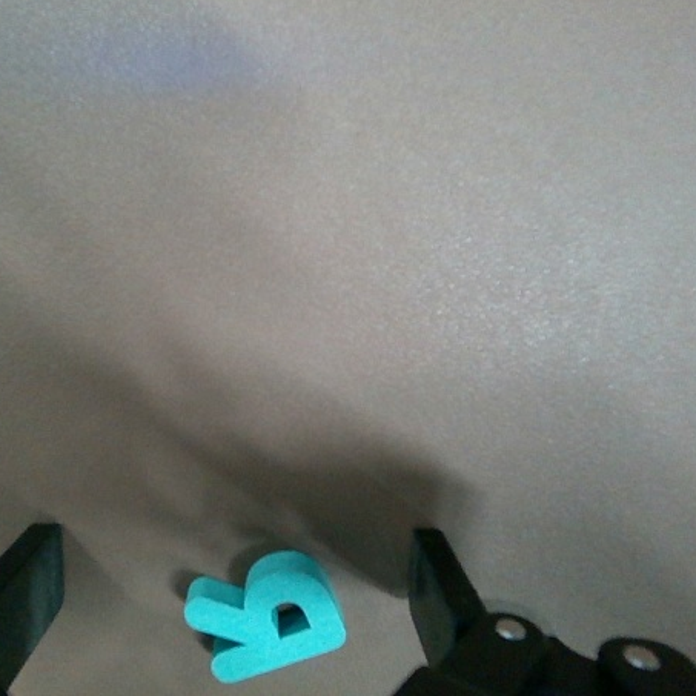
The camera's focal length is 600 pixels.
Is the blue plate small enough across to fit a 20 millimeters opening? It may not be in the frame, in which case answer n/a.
n/a
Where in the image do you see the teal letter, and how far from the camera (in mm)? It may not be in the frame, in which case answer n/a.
x=268, y=616, 138 millimeters
